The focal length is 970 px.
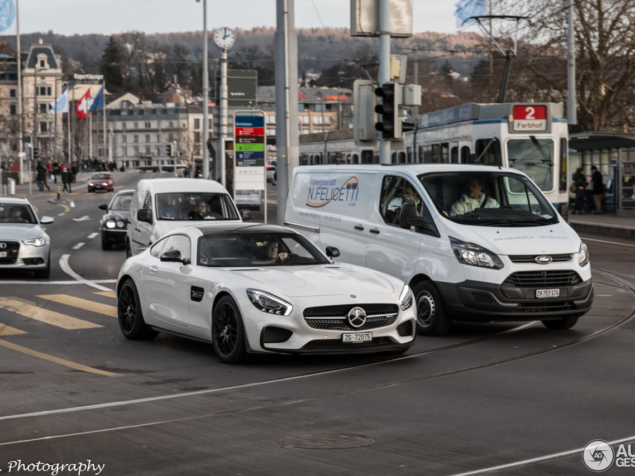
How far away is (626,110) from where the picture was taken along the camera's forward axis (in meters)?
51.2

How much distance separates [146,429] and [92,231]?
26408 millimetres

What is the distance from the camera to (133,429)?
21.5ft

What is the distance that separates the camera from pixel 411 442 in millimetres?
6081

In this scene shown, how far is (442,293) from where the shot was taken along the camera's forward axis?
10.9 meters

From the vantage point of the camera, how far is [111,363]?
9401 mm

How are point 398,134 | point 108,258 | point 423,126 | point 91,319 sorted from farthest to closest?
point 423,126, point 108,258, point 398,134, point 91,319

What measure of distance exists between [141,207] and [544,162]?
10.7 metres

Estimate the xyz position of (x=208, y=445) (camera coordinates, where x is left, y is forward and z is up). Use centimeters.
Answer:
(69, 608, -131)

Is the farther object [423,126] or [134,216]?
[423,126]

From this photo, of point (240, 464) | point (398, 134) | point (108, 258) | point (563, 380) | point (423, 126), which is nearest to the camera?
point (240, 464)

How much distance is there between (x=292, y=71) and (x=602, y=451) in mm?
15172

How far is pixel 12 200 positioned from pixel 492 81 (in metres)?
39.6

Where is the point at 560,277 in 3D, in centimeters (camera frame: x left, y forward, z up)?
(-266, 1058, -43)

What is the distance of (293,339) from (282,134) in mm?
11644

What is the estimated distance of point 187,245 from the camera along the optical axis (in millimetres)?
10345

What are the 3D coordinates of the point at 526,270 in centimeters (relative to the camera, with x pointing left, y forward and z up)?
(-226, 1045, -36)

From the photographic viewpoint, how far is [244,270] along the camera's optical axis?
9555mm

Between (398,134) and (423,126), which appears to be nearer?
(398,134)

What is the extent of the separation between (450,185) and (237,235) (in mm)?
2917

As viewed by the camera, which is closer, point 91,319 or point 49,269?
point 91,319

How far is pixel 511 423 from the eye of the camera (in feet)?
21.6

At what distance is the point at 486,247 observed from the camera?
1054cm
